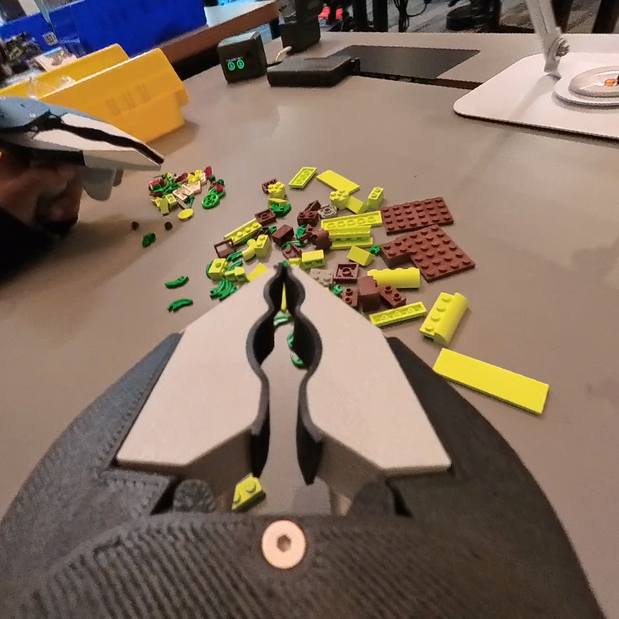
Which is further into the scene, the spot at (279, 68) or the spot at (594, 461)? I'd go with the spot at (279, 68).
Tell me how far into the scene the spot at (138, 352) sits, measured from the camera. Depth: 24.0 centimeters.
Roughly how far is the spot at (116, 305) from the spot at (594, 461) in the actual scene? approx 30.7 centimeters
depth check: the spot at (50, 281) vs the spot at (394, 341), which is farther Farther: the spot at (50, 281)
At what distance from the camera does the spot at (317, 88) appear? Depth: 52.2 centimeters.
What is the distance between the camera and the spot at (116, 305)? 27.9 centimeters.
